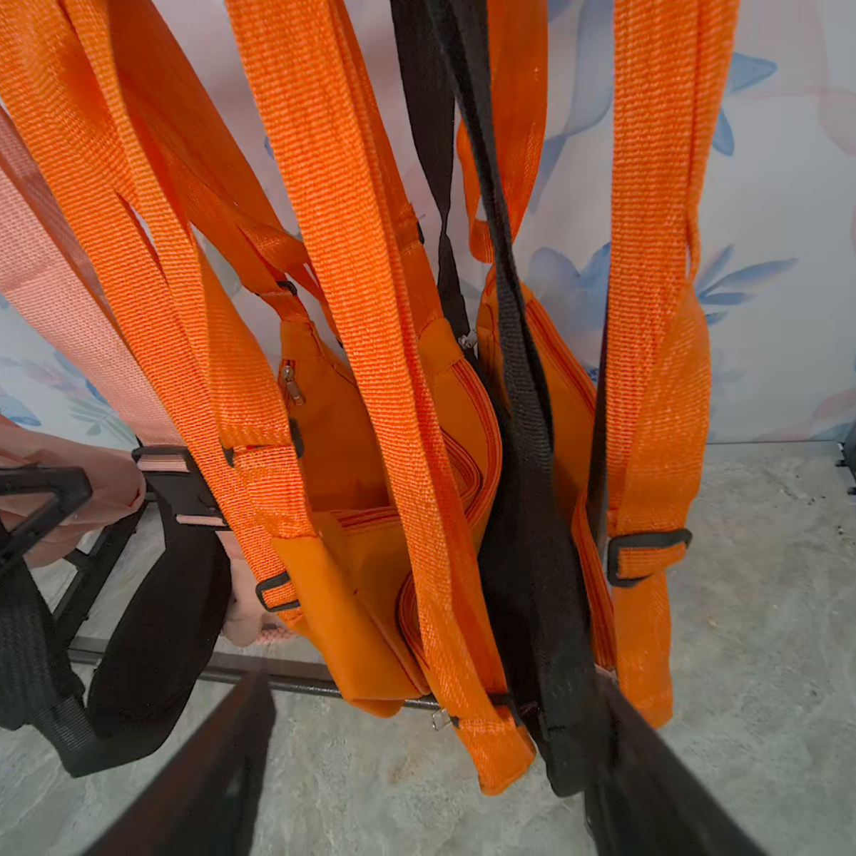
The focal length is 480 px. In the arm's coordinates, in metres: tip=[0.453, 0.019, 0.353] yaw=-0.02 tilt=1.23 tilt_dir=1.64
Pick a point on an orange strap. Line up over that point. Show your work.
Orange strap: pixel (673, 46)
Going straight down, the gripper lands at: (541, 854)
Offset right in the picture ≈ 0.070 m
Offset up in the picture ≈ 0.108 m
Picture right, in the arm's axes = (cos(yaw), sin(yaw)) = (cos(-0.02), sin(-0.02)) = (1.000, -0.020)
Picture up, in the arm's axes = (-sin(yaw), cos(yaw)) = (0.020, 1.000)
Move = offset right * picture right + offset up * picture up = 0.070 * (1.000, -0.020) + 0.108 * (0.020, 1.000) = (0.072, 0.107) m
Target = tip + move = (0.453, 0.019) + (0.072, 0.107) = (0.525, 0.126) m
Distance to move = sqrt(0.072^2 + 0.107^2) = 0.129 m
Lined up to begin with (within 0.02 m)? 0.129 >= 0.02, so no
